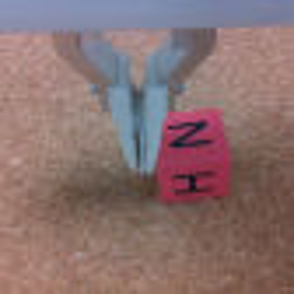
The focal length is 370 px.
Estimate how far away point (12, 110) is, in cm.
25.4
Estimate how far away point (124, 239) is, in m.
0.18
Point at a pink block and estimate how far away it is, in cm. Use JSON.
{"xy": [190, 162], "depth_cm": 16.8}
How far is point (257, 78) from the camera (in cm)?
25.0
